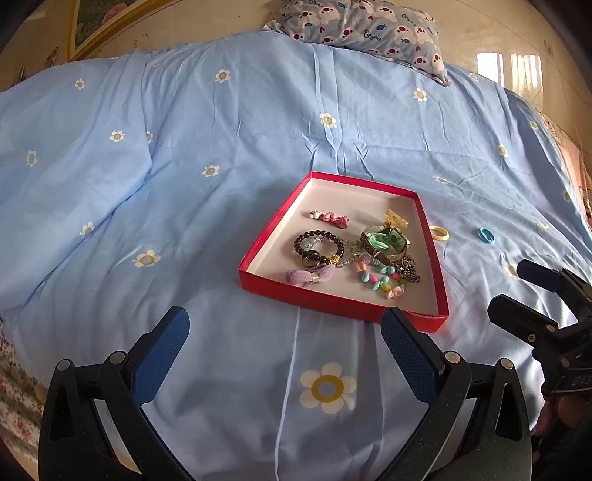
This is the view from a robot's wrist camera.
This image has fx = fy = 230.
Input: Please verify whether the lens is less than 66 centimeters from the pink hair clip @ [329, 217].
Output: Yes
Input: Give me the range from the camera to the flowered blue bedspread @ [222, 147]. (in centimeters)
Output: 56.5
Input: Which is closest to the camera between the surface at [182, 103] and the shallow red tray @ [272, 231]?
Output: shallow red tray @ [272, 231]
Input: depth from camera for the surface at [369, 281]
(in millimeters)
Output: 239
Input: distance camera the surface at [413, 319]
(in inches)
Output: 6.8
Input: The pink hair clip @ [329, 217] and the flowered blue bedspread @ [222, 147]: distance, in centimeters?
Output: 40.1
